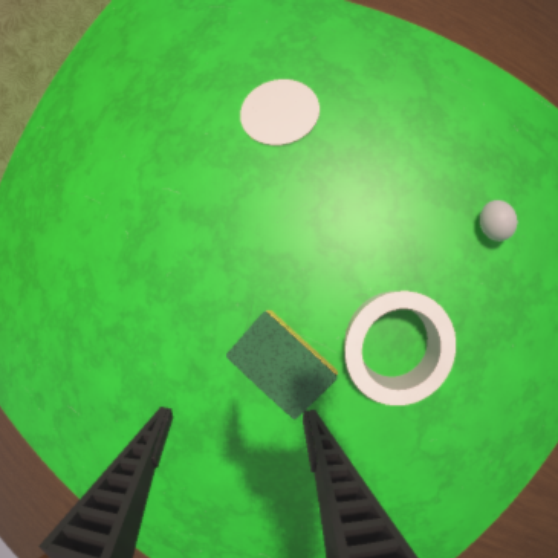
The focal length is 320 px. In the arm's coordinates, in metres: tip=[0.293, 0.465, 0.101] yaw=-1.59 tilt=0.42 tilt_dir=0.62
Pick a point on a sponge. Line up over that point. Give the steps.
Sponge: pixel (282, 364)
Spot straight below the gripper: (284, 359)
Gap right in the picture ≈ -0.002 m
Gap up in the picture ≈ -0.005 m
Picture right, in the arm's axes = (cos(yaw), sin(yaw)) = (cos(-1.59), sin(-1.59)) = (-0.019, -1.000)
Picture up, in the arm's axes = (-sin(yaw), cos(yaw)) = (1.000, -0.019)
Move = gap right × picture right + gap up × picture up = -0.002 × (-0.019, -1.000) + (-0.005) × (1.000, -0.019) = (-0.005, 0.002) m
New position = tip + move = (0.293, 0.465) + (-0.005, 0.002) = (0.288, 0.467) m
Length of the move = √((-0.005)² + 0.002²) = 0.005 m
Lined up before moving (within 0.02 m)? 0.005 < 0.02, so yes
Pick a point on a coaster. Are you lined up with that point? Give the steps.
Coaster: pixel (280, 112)
Spot straight below the gripper: (284, 359)
Gap right in the picture ≈ -0.008 m
Gap up in the picture ≈ 0.280 m
Picture right, in the arm's axes = (cos(yaw), sin(yaw)) = (cos(-1.59), sin(-1.59)) = (-0.019, -1.000)
Picture up, in the arm's axes = (-sin(yaw), cos(yaw)) = (1.000, -0.019)
Move = gap right × picture right + gap up × picture up = -0.008 × (-0.019, -1.000) + 0.280 × (1.000, -0.019) = (0.280, 0.003) m
New position = tip + move = (0.293, 0.465) + (0.280, 0.003) = (0.573, 0.468) m
Length of the move = √(0.280² + 0.003²) = 0.280 m
Lined up (within 0.02 m)? 0.280 ≥ 0.02, so no
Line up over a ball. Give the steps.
Ball: pixel (499, 220)
Spot straight below the gripper: (284, 359)
Gap right in the picture ≈ 0.218 m
Gap up in the picture ≈ 0.141 m
Picture right, in the arm's axes = (cos(yaw), sin(yaw)) = (cos(-1.59), sin(-1.59)) = (-0.019, -1.000)
Picture up, in the arm's axes = (-sin(yaw), cos(yaw)) = (1.000, -0.019)
Move = gap right × picture right + gap up × picture up = 0.218 × (-0.019, -1.000) + 0.141 × (1.000, -0.019) = (0.137, -0.221) m
New position = tip + move = (0.293, 0.465) + (0.137, -0.221) = (0.430, 0.244) m
Length of the move = √(0.137² + (-0.221)²) = 0.260 m
Lined up before moving (within 0.02 m)? 0.260 ≥ 0.02, so no
